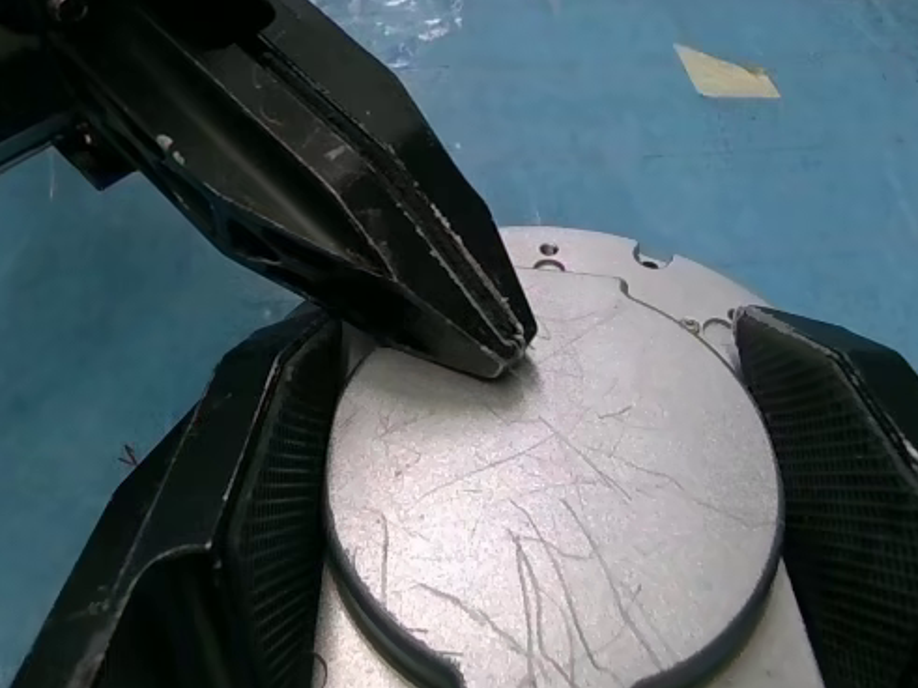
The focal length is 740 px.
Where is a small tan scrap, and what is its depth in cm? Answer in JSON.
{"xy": [726, 71], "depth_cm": 22.8}
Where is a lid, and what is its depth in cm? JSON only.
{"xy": [576, 507], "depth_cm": 7.7}
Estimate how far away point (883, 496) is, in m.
0.07
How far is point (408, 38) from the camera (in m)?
0.23
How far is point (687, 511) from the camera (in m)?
0.08
